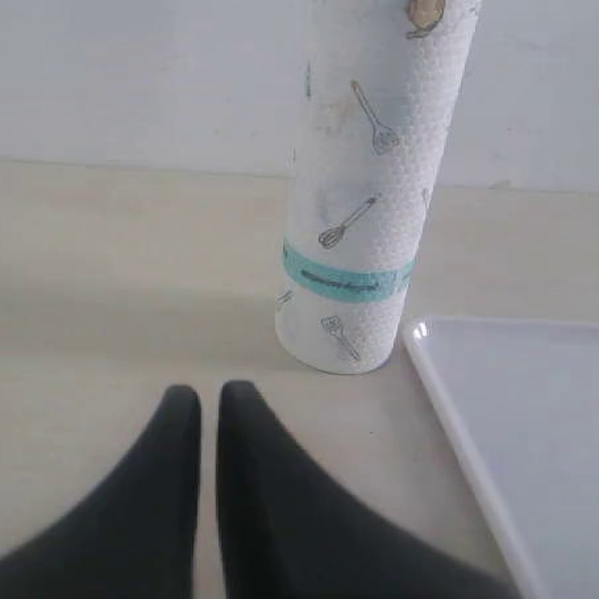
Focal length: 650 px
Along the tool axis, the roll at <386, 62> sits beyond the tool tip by 23 centimetres.
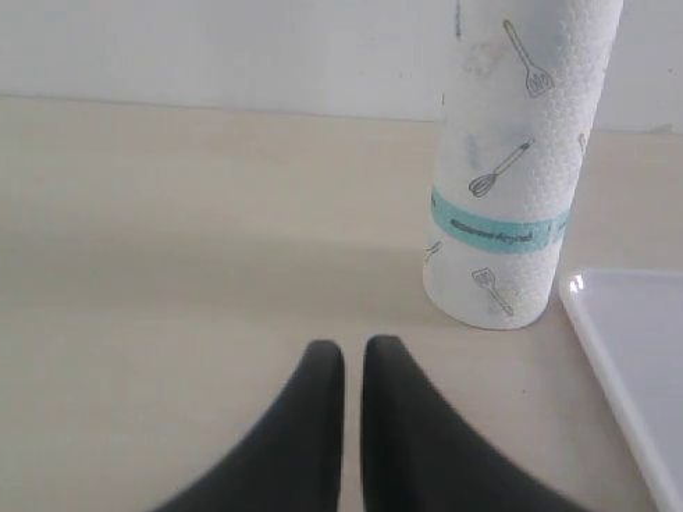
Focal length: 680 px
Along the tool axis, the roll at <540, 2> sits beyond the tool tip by 23 centimetres.
